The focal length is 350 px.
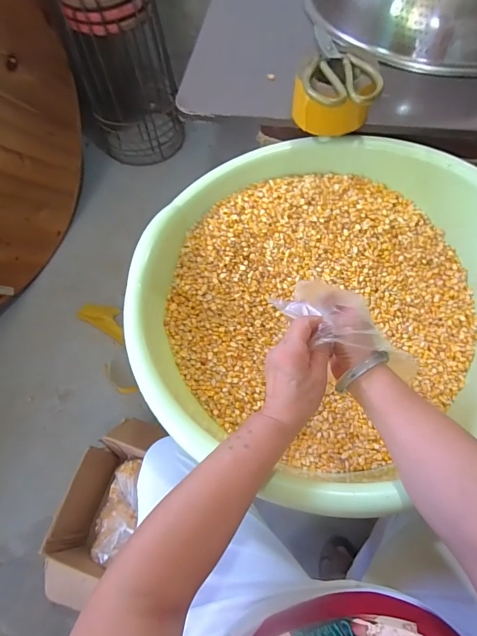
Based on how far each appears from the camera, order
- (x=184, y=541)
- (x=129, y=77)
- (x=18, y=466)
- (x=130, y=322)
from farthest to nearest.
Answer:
(x=129, y=77) → (x=18, y=466) → (x=130, y=322) → (x=184, y=541)

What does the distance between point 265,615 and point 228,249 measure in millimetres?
499

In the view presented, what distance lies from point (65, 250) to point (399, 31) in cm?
114.4

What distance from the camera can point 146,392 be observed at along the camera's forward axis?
17.22 inches

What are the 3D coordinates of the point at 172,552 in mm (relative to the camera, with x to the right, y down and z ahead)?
(-52, 191, 263)

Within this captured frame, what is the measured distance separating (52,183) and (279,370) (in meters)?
1.287

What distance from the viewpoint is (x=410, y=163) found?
1.959ft

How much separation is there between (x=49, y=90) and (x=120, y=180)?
364 mm

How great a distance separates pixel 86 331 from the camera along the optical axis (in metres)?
1.176

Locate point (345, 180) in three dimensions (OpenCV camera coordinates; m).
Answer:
(0.188, -0.227, 0.646)

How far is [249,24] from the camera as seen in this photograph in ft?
2.569

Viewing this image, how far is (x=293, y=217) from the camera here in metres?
0.630

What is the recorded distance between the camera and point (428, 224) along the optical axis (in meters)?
0.620

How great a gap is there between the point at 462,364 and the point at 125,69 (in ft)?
4.732

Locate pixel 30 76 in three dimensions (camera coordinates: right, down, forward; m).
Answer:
(-0.631, -0.713, 1.229)

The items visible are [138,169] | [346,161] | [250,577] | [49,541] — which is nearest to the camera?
[250,577]

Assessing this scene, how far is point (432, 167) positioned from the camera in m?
0.577

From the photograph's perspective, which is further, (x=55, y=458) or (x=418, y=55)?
(x=55, y=458)

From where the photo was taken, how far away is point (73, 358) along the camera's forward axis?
1150 mm

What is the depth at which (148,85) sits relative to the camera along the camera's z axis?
62.14 inches

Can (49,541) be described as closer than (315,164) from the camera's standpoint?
No

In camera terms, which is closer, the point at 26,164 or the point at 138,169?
the point at 26,164

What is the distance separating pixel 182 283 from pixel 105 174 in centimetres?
122.7
